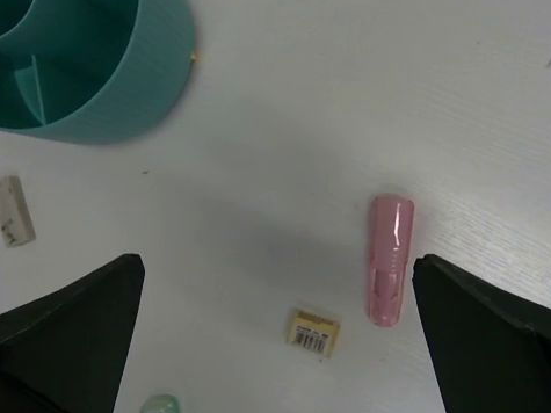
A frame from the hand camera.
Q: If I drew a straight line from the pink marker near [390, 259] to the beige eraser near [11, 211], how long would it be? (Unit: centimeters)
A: As the crow flies, the pink marker near [390, 259] to the beige eraser near [11, 211] is 29.3 cm.
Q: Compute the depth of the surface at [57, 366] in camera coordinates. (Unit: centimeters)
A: From where the picture was taken, the surface at [57, 366] is about 9.4 cm away.
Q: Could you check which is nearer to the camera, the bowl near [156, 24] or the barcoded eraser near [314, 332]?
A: When the bowl near [156, 24] and the barcoded eraser near [314, 332] are compared by distance to the camera, the closer is the bowl.
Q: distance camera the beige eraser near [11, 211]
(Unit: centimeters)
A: Seen from the camera, the beige eraser near [11, 211] lies at a depth of 36.2 cm.
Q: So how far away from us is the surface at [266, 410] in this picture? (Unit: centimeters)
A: Looking through the camera, the surface at [266, 410] is about 32.1 cm away.
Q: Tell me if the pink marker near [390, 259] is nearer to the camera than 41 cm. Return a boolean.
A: True
